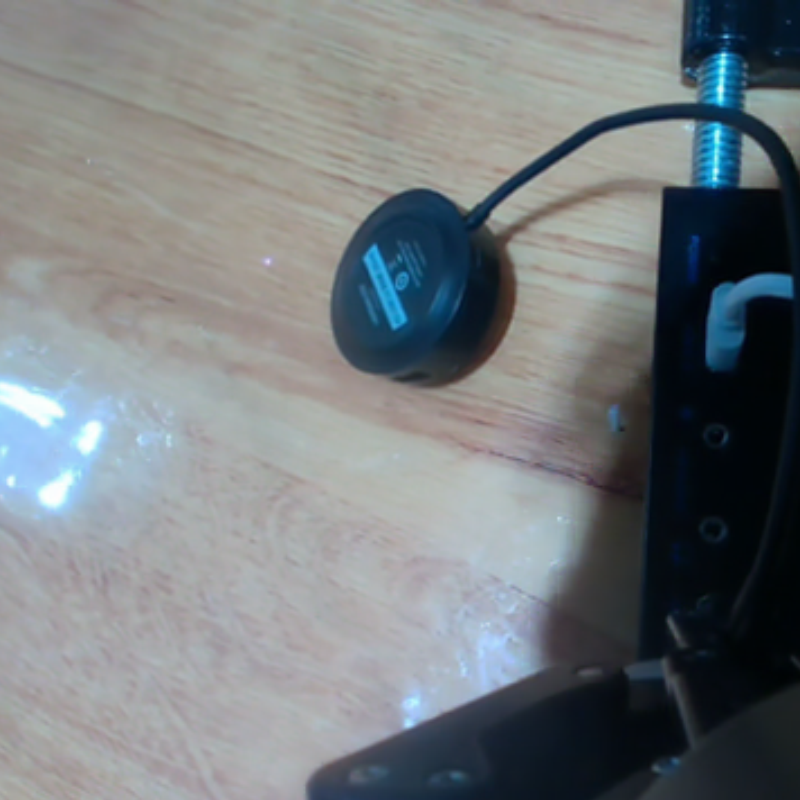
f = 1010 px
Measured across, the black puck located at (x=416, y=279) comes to 5.3 cm.
